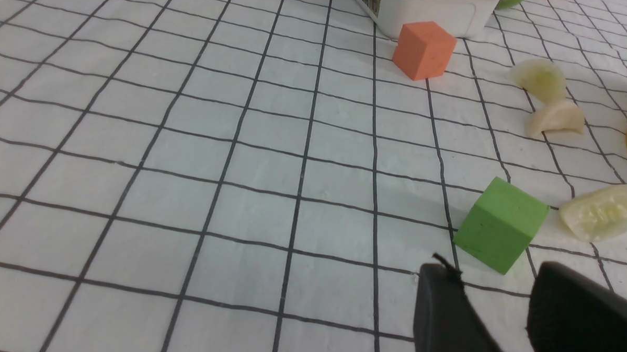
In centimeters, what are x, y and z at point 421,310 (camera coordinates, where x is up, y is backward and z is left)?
(-3.2, -11.1, -2.5)

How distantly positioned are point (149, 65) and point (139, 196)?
0.128 metres

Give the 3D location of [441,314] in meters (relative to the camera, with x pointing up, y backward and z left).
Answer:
(-0.027, -0.092, -0.025)

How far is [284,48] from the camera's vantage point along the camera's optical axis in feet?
1.309

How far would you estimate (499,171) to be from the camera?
335 mm

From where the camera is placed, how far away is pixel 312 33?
429mm

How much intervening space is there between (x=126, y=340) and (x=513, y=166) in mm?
275

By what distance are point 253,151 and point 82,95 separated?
4.60 inches

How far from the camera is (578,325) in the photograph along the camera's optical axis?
95mm

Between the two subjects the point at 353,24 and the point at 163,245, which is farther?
the point at 353,24

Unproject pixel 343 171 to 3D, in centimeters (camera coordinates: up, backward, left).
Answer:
(0.3, -30.3, -1.9)

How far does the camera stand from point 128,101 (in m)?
0.311

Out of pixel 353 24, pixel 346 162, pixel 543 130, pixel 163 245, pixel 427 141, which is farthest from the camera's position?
pixel 353 24

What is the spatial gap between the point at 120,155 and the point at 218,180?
0.059 metres

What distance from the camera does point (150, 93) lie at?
1.053ft

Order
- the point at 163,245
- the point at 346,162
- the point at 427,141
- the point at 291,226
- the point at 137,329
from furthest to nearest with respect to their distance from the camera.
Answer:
the point at 427,141 > the point at 346,162 > the point at 291,226 > the point at 163,245 > the point at 137,329

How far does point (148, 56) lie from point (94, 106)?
7.0cm

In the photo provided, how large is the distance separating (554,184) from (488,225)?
0.111m

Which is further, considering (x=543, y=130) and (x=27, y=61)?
(x=543, y=130)

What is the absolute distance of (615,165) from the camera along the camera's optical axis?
0.367 meters

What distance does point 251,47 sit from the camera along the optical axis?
1.275 feet

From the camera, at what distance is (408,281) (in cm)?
25.0

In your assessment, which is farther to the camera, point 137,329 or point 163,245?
point 163,245
